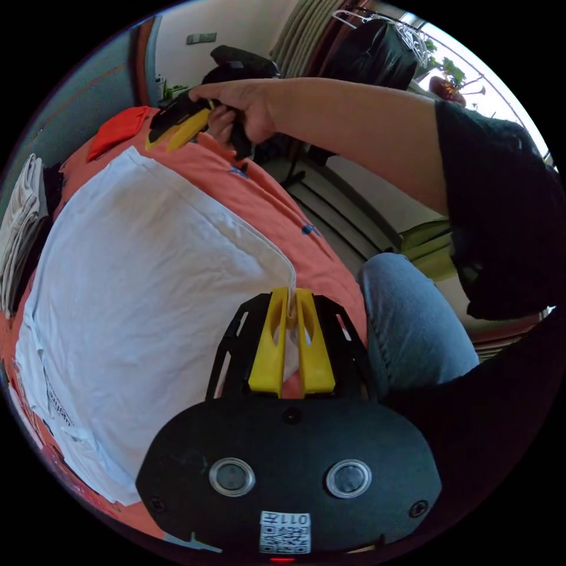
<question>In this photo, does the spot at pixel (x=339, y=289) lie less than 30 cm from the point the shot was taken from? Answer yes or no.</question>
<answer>yes</answer>
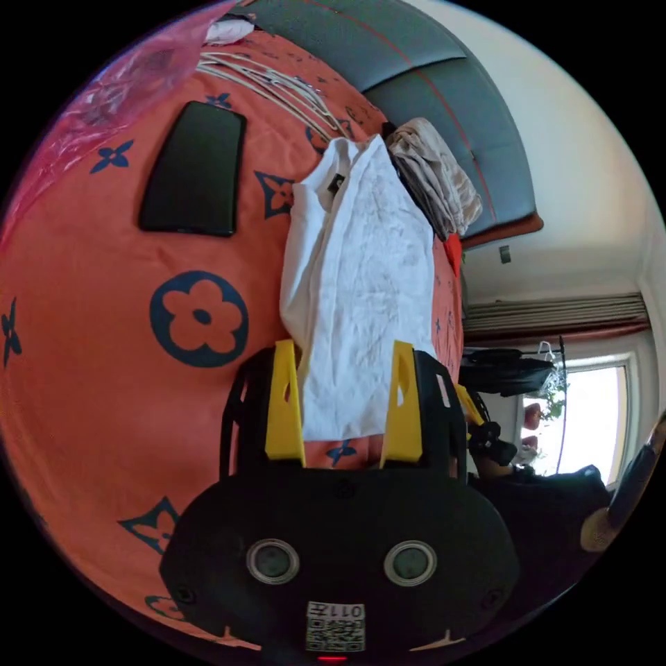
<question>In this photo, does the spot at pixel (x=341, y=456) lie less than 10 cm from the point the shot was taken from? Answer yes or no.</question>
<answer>no</answer>
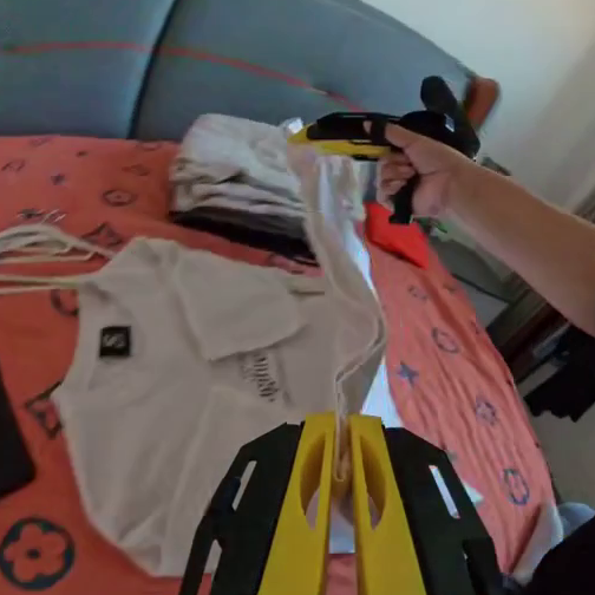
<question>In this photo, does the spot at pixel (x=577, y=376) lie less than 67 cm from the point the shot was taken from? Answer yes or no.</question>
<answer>no</answer>
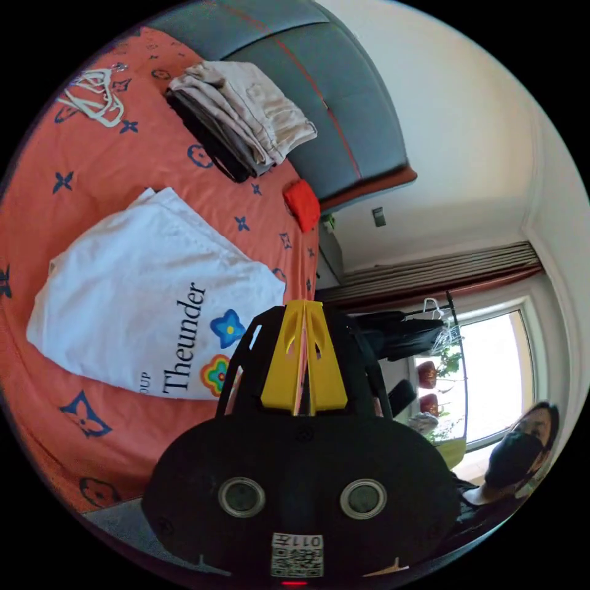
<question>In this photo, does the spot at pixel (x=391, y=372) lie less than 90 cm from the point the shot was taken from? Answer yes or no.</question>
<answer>no</answer>
